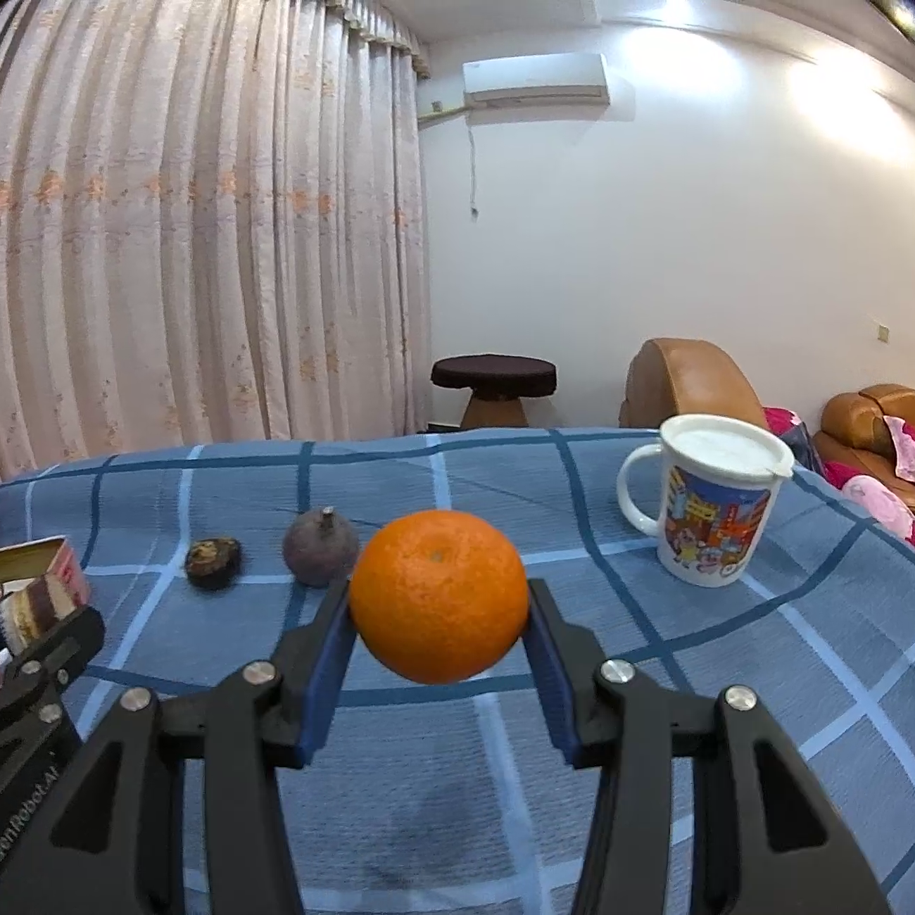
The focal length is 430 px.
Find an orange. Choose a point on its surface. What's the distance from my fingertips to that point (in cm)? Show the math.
Where the fingertips would meet: pixel (437, 601), depth: about 12.9 cm
Orange: pixel (438, 594), depth: about 9.3 cm
Forward = object depth - fingertip depth = 9.3 - 12.9 = -3.6 cm
Right of the fingertips: about 0.0 cm
Down from the fingertips: about -1.2 cm
Total distance = sqrt(forward^2 + right^2 + down^2) = sqrt((-3.6)^2 + 0.0^2 + (-1.2)^2) = 3.8 cm
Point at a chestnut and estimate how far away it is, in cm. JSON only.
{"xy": [215, 561], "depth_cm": 26.2}
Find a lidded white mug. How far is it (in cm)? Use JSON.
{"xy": [712, 500], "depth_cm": 22.2}
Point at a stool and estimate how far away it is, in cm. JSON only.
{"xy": [494, 390], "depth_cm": 197.4}
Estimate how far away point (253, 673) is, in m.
0.071
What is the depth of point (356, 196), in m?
1.678
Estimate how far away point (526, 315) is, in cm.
229.0
